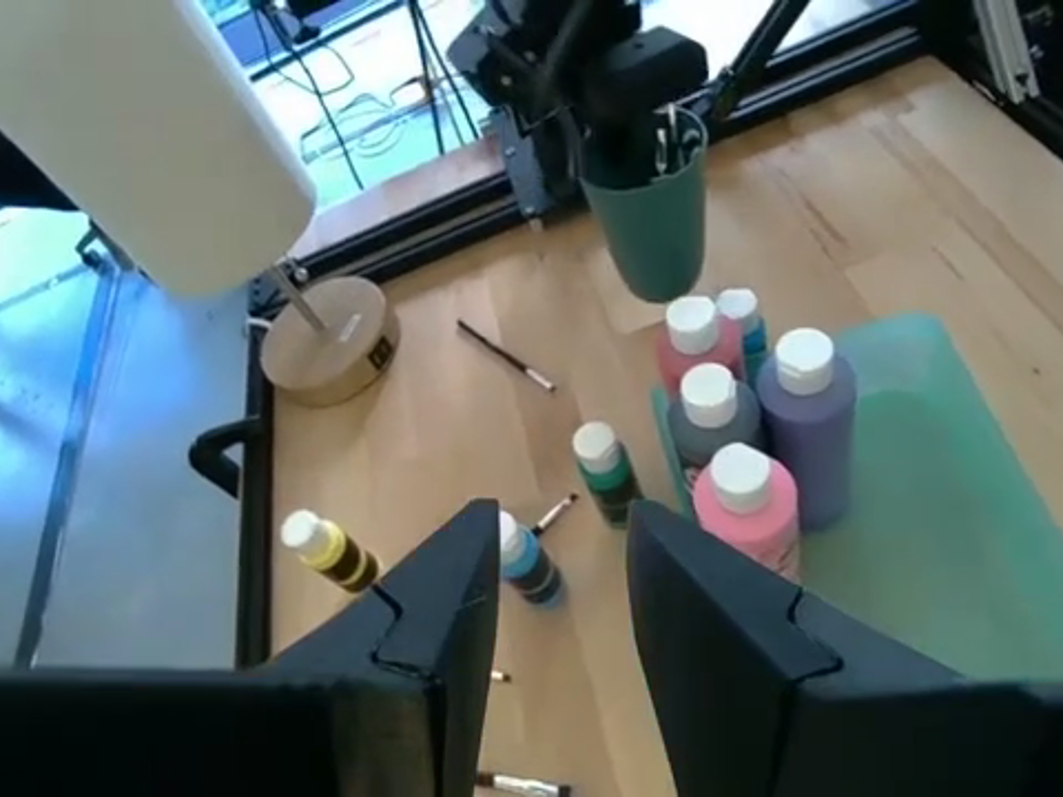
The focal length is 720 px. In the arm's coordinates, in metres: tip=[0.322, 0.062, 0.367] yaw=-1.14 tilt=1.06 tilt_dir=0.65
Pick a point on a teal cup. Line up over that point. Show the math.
Teal cup: at (647, 202)
Where the gripper would land: below the image
Offset right in the image ≈ 0.018 m
Offset up in the image ≈ 0.323 m
Image right, in the arm's axes = (cos(yaw), sin(yaw)) = (cos(-1.14), sin(-1.14)) = (0.418, -0.909)
Image up, in the arm's axes = (-sin(yaw), cos(yaw)) = (0.909, 0.418)
Move = offset right * image right + offset up * image up = 0.018 * (0.418, -0.909) + 0.323 * (0.909, 0.418) = (0.301, 0.119) m
Goal = tip + move = (0.322, 0.062) + (0.301, 0.119) = (0.623, 0.181) m
Length of the move = sqrt(0.301^2 + 0.119^2) = 0.324 m
Lined up already (within 0.02 m)? 0.324 >= 0.02, so no
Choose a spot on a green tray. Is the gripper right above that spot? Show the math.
Green tray: at (946, 563)
Where the gripper would land: below the image
Offset right in the image ≈ 0.140 m
Offset up in the image ≈ 0.139 m
Image right, in the arm's axes = (cos(yaw), sin(yaw)) = (cos(-1.14), sin(-1.14)) = (0.418, -0.909)
Image up, in the arm's axes = (-sin(yaw), cos(yaw)) = (0.909, 0.418)
Move = offset right * image right + offset up * image up = 0.140 * (0.418, -0.909) + 0.139 * (0.909, 0.418) = (0.185, -0.069) m
Goal = tip + move = (0.322, 0.062) + (0.185, -0.069) = (0.507, -0.007) m
Length of the move = sqrt(0.185^2 + (-0.069)^2) = 0.197 m
Lined up (within 0.02 m)? 0.197 >= 0.02, so no
